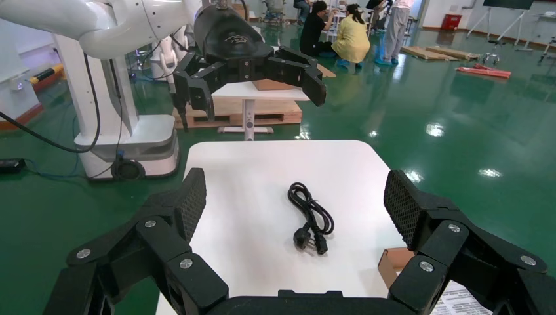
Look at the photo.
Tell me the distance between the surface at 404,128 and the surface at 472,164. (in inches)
Roughly 26 inches
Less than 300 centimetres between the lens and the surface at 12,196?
Yes
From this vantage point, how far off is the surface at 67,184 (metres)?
Roughly 1.80 metres
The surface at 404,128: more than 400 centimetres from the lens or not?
No
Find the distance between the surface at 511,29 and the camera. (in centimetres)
Roughly 579 centimetres
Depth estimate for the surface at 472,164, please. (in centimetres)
Roughly 216 centimetres
